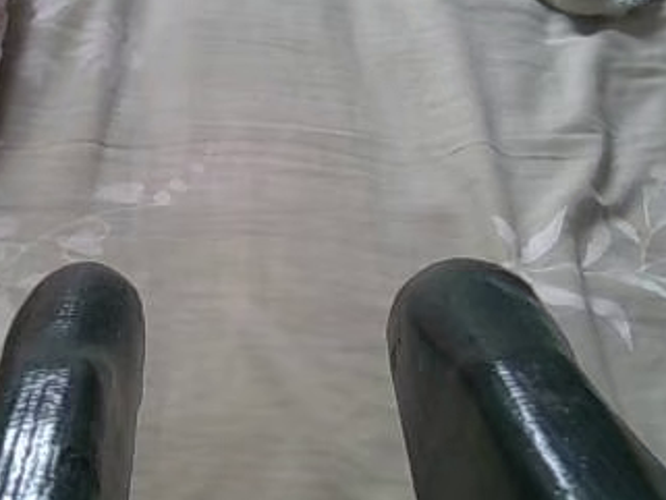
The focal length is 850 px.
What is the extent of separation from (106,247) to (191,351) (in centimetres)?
7.7

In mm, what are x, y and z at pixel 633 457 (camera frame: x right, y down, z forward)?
(23, 16, 68)

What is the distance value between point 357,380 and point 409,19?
291 millimetres

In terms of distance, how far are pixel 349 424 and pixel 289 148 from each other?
17.9cm

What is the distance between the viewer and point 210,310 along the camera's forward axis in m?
0.409

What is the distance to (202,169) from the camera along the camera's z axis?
470mm

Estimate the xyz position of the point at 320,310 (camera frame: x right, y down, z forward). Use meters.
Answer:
(-0.008, 0.030, 0.420)

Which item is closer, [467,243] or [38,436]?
[38,436]

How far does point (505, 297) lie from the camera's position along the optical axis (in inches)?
3.55

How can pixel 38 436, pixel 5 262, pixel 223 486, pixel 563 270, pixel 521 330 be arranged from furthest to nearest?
pixel 563 270, pixel 5 262, pixel 223 486, pixel 521 330, pixel 38 436

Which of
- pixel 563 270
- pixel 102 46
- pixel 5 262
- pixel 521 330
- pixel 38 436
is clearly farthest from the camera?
pixel 102 46

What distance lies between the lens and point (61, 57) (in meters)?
0.502

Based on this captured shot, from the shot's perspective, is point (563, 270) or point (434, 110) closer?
point (563, 270)

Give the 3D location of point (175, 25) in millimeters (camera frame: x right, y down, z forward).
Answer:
(-104, -146, 545)

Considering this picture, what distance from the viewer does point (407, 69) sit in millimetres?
553

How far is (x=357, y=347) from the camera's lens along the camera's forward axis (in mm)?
408

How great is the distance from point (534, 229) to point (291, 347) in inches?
6.17

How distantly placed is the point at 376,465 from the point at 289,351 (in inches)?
2.67

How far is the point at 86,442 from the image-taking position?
0.064 metres

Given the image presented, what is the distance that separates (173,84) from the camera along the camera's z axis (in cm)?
51.1

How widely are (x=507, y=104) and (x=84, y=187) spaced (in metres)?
0.266

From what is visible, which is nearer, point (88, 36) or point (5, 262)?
point (5, 262)

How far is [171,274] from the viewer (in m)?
0.420
